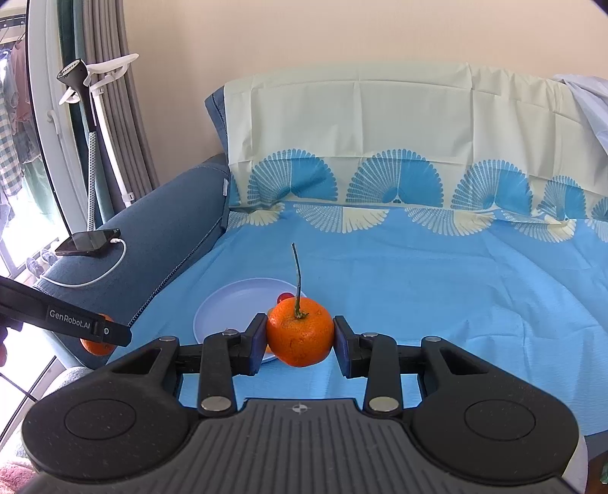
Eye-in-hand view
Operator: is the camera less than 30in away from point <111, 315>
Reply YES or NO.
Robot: YES
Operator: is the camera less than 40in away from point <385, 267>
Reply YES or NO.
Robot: YES
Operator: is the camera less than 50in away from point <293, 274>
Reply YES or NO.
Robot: YES
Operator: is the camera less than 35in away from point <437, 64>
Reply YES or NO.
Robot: YES
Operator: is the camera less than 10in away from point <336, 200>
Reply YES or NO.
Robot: NO
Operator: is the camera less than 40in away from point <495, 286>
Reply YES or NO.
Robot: YES
